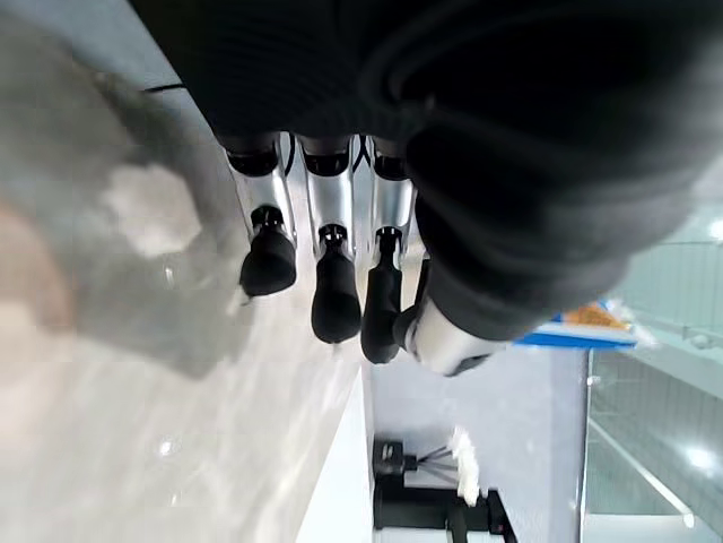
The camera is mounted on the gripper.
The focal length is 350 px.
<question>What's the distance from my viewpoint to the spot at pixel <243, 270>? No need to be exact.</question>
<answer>It's roughly 5 inches from the lens.</answer>
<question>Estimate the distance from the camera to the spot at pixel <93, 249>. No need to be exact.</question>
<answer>It's about 3 inches away.</answer>
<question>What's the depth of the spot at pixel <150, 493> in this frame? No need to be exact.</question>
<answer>I'd say 4 inches.</answer>
